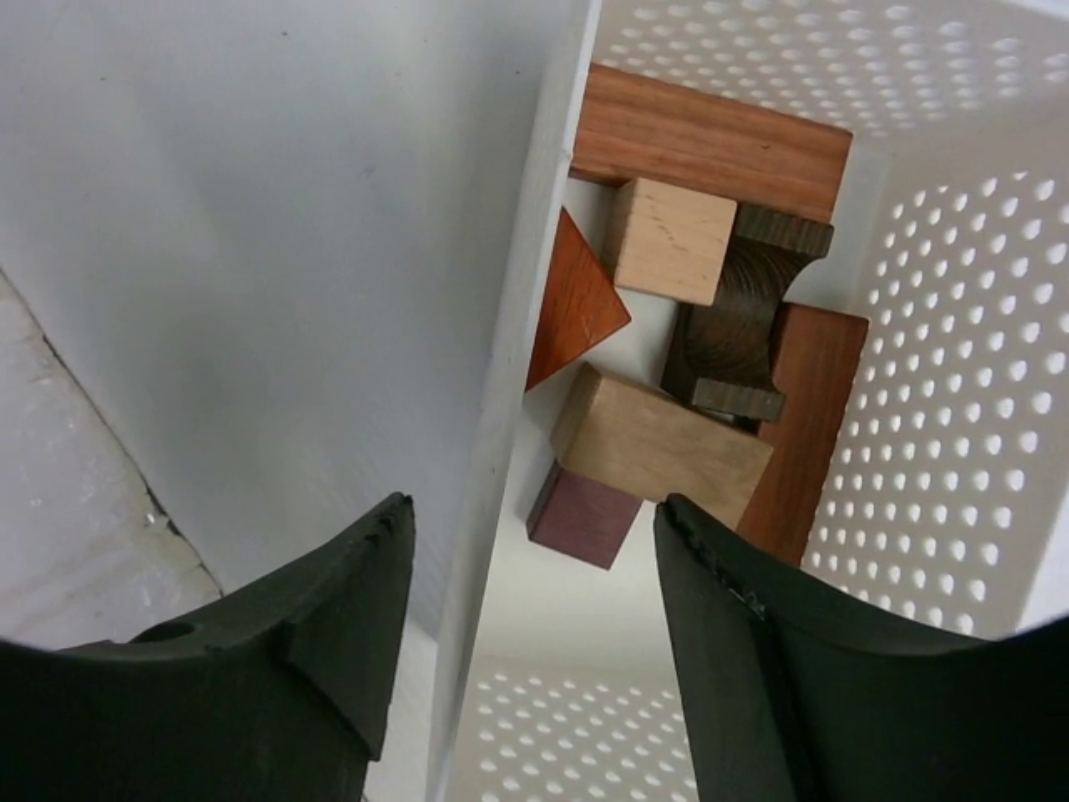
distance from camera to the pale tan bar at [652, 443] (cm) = 19
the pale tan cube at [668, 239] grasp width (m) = 0.03
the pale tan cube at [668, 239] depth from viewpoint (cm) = 18
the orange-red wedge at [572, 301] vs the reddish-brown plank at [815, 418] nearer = orange-red wedge
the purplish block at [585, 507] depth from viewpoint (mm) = 206
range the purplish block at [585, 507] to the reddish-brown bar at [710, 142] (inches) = 4
